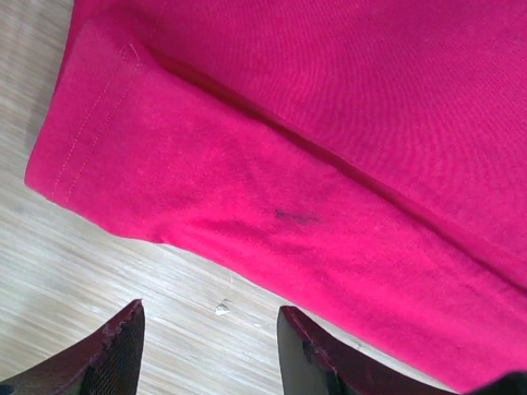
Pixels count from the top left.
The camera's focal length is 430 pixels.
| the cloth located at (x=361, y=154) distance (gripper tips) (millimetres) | 92 |
